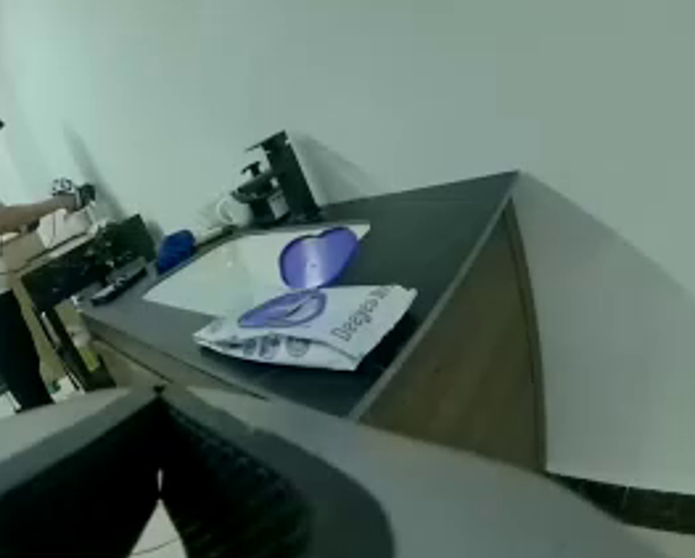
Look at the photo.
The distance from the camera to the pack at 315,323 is 37.3 cm.
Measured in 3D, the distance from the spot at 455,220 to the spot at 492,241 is 5.8 cm.
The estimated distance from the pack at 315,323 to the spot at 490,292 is 28.4 cm.
